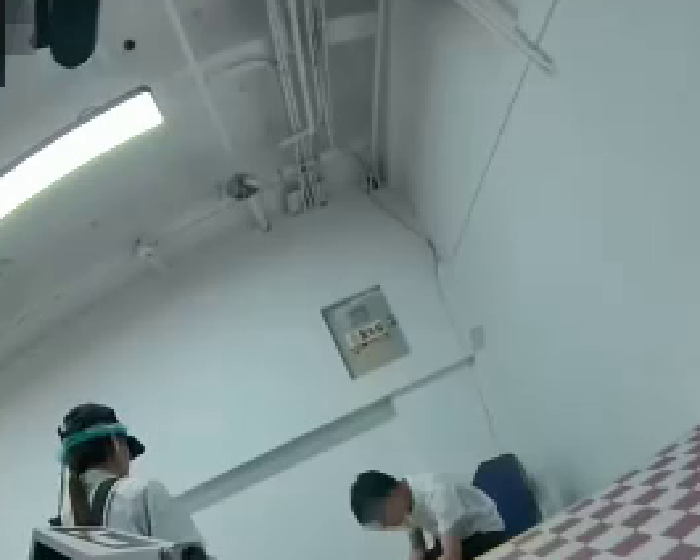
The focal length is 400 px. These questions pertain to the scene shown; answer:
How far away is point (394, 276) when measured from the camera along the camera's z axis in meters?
3.06

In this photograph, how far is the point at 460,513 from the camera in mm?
1423

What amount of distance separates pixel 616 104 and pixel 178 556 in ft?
4.66

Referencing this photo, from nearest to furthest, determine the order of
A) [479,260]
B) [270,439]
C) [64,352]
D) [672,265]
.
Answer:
1. [672,265]
2. [479,260]
3. [270,439]
4. [64,352]

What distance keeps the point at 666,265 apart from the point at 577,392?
0.90 meters

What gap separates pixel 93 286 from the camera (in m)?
3.00

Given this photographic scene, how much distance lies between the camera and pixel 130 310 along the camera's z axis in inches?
119.23

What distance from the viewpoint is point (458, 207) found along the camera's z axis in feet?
7.81

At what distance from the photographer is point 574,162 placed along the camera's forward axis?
1.32 metres

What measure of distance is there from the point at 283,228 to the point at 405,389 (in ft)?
5.08

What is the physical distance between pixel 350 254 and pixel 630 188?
86.74 inches

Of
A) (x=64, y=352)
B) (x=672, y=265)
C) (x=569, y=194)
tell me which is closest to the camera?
(x=672, y=265)

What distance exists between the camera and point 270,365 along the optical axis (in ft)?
9.24

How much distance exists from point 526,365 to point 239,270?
2.16 meters

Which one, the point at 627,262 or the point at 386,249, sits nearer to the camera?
the point at 627,262

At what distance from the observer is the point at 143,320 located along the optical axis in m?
2.99

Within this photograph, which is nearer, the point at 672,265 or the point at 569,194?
the point at 672,265

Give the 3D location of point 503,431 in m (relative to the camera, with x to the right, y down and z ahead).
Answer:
(1.091, 1.049, 2.557)

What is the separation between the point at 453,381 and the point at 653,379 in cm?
168.1

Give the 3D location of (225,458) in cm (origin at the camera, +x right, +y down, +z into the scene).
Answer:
(-90.5, 117.2, 257.3)

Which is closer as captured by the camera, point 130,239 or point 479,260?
point 479,260

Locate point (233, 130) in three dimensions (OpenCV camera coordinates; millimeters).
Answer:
(-738, -961, 2663)

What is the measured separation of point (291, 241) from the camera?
3.19 metres
